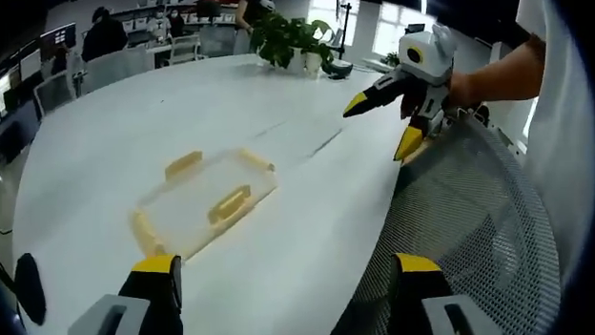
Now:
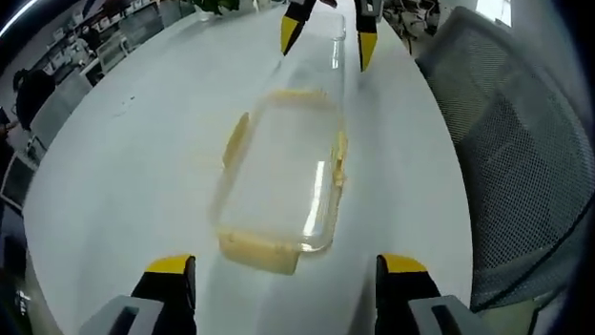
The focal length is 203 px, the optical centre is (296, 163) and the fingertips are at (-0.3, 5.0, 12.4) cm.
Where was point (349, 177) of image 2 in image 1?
[233, 229]
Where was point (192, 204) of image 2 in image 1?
[138, 188]
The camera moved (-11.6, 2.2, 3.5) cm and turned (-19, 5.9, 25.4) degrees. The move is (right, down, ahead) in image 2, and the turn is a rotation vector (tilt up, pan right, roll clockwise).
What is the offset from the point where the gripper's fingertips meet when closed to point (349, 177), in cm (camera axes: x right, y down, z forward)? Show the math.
Match in image 1: (233, 229)
Lens distortion: small
With the camera's turn undone = (233, 229) rotated by (19, -5.9, -25.4) degrees = (234, 186)
Disparity in x = 234 - 349 = -115 px
Pixels from centre = 234 - 296 = -62 px
Depth = (focal length × move right - pixels from centre × move ahead) / disparity = (203 × (-11.6) - (-62) × 3.5) / (-115) = (-2354.8 - (-217)) / (-115) = -2137.8 / (-115) = 18.6 cm
Right of the camera = (x - centre x) × depth / focal length = (349 - 296) × 18.6 / 203 = 4.9 cm
Down from the camera = (y - centre y) × depth / focal length = (177 - 163) × 18.6 / 203 = 1.3 cm
From the fingertips = (right, down, depth) - fingertips = (4.9, 1.3, 18.6) - (-0.3, 5.0, 12.4) = (5.2, -3.7, 6.2) cm
Would the fingertips close on that exact spot? no
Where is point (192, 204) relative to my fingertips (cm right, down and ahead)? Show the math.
Match in image 1: (138, 188)
Lens distortion: too large to triangulate
Depth by eye ≈ 17.8 cm
Right of the camera ≈ -10.3 cm
Down from the camera ≈ 4.0 cm
From the fingertips = (right, down, depth) - fingertips = (-10.3, 4.0, 17.8) - (-0.3, 5.0, 12.4) = (-10.0, -1.0, 5.4) cm
Would the fingertips close on that exact spot? no
